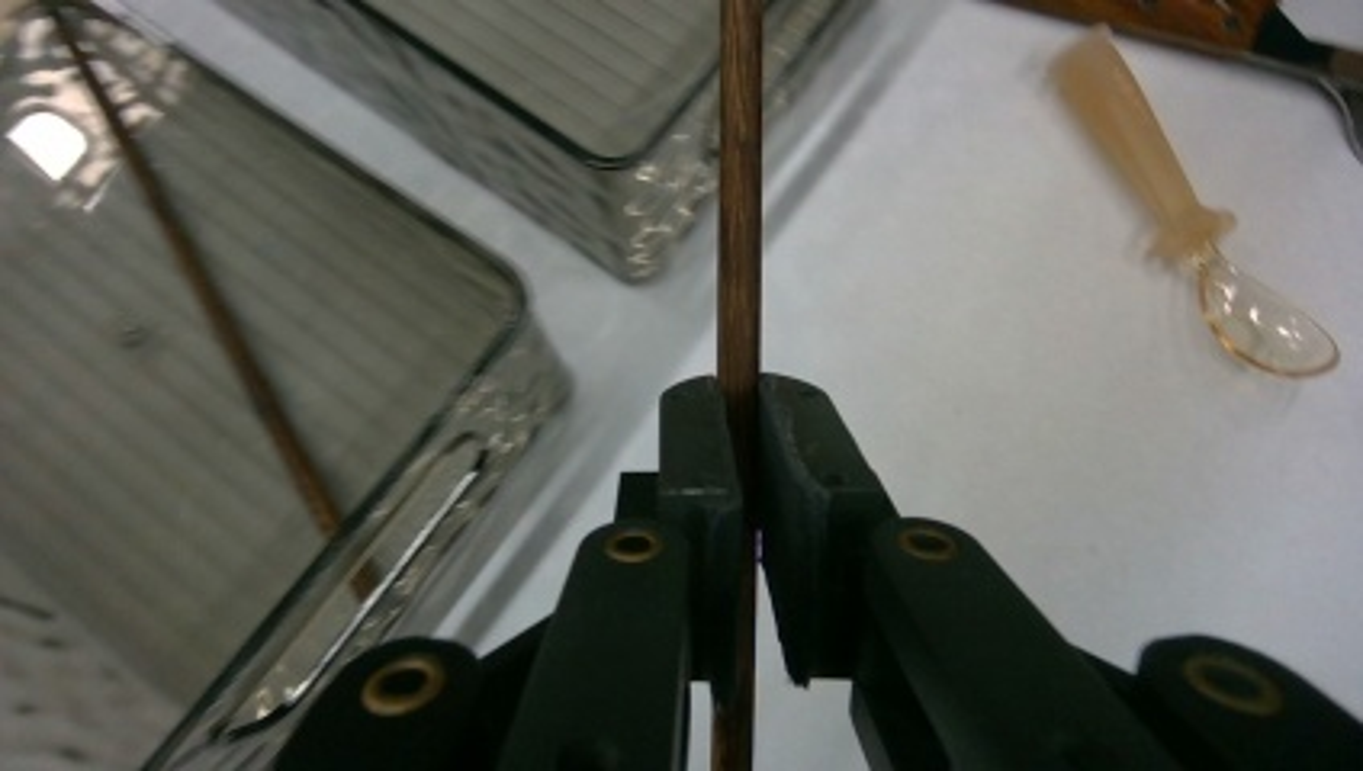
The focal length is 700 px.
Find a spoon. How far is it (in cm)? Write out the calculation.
Position in the image: (1271, 335)
Opposite edges: (1064, 51), (1300, 376)
Size in the image = √((1300 − 1064)² + (376 − 51)²) = 402 px
Actual size ≈ 13.1 cm
Depth = focal length × actual size ÷ size in the image = 700 × 13.1 ÷ 402 = 22.8 cm
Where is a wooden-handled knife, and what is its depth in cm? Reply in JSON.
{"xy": [1245, 36], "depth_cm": 23.5}
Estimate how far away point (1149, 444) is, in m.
0.215
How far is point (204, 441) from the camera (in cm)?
21.9
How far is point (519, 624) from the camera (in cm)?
20.7
